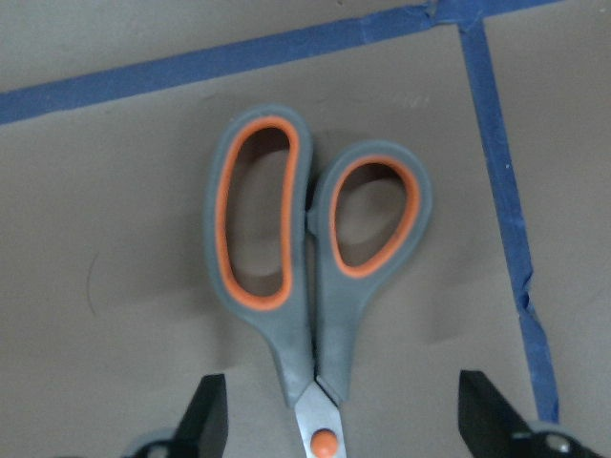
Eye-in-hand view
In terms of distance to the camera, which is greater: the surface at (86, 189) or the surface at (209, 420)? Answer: the surface at (86, 189)
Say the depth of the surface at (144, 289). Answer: 15.7cm
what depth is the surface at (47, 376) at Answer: 15.5cm
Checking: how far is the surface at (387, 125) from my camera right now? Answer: 16.2cm
